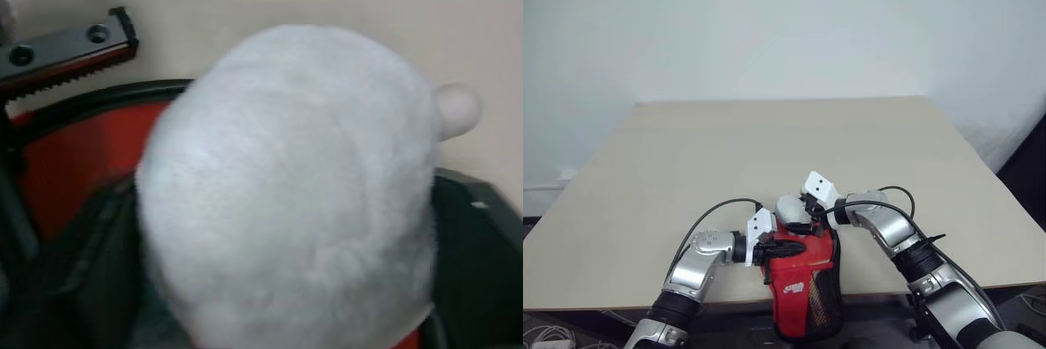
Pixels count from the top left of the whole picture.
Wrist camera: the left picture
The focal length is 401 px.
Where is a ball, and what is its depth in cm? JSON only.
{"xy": [296, 189], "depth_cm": 7.1}
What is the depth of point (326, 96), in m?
0.079
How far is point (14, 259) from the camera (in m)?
0.092
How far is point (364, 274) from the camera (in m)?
0.075
